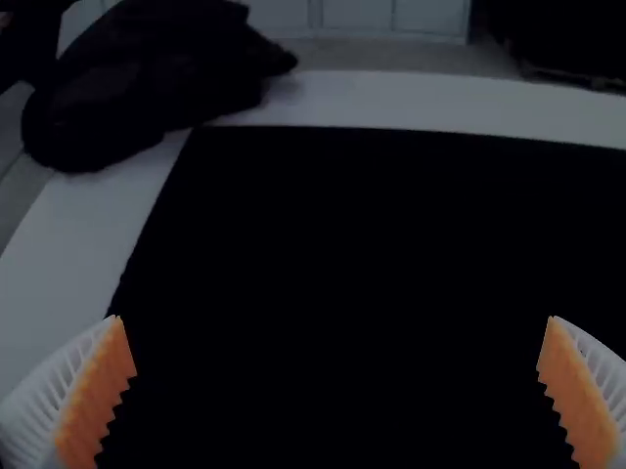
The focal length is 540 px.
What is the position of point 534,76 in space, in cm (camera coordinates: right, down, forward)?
(115.1, -99.9, 288.6)

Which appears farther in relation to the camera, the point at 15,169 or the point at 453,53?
the point at 453,53

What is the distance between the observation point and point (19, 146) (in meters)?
2.370

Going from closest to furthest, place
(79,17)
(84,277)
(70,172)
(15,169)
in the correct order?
1. (84,277)
2. (70,172)
3. (15,169)
4. (79,17)

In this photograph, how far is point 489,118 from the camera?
823 mm

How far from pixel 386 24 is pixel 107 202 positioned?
291.7 centimetres

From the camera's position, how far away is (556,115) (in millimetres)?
858

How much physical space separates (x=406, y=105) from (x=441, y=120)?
0.242ft

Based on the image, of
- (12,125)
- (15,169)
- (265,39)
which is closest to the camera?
(265,39)

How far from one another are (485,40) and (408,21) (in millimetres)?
624

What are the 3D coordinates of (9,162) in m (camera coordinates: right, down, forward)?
(-1.703, -0.418, 2.224)

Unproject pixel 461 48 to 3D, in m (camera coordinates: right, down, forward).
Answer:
(0.774, -1.267, 3.207)

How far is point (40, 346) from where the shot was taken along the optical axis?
1.493 ft

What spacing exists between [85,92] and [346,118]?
396 mm

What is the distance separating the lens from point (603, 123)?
0.854 meters

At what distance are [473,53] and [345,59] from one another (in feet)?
2.787

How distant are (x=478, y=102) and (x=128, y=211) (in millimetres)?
594

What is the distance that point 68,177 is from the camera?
688 mm

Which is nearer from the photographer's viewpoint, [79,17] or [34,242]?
[34,242]

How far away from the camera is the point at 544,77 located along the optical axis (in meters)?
2.890

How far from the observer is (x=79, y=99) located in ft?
1.977

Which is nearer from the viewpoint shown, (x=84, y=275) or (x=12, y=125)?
(x=84, y=275)

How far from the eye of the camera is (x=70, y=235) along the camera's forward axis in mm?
588
